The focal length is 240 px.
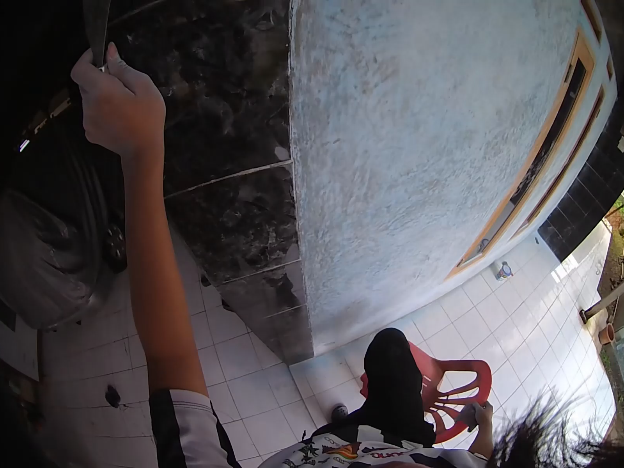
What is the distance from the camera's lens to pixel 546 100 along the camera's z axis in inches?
14.24

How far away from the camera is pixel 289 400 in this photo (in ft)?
4.43

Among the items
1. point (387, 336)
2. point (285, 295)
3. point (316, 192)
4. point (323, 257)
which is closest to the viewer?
point (316, 192)

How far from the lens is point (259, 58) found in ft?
0.66

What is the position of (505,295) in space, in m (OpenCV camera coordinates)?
(1.823, 0.589, 1.672)

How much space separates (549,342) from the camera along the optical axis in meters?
1.25

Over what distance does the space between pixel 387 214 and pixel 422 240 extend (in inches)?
10.28

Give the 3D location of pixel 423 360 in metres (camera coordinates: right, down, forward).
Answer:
(0.566, 0.670, 1.036)

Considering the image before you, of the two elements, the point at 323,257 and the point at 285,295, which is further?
the point at 285,295

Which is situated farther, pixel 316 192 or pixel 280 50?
pixel 316 192

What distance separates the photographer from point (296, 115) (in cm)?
27.4

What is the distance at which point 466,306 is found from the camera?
66.01 inches

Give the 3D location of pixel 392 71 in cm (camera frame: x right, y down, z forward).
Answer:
(10.2, -22.4, 25.9)

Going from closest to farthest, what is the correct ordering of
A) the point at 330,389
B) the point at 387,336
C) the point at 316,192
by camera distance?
the point at 316,192, the point at 387,336, the point at 330,389

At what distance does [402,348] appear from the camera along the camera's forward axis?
2.125ft

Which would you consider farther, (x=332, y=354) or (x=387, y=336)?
(x=332, y=354)

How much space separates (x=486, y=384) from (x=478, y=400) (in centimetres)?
7.5

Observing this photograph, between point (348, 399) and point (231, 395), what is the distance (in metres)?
0.84

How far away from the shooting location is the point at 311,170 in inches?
13.95

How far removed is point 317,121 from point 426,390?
1.28 metres

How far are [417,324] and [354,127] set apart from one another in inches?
67.64

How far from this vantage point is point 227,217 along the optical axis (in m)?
0.36

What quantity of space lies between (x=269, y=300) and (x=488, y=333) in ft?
6.39
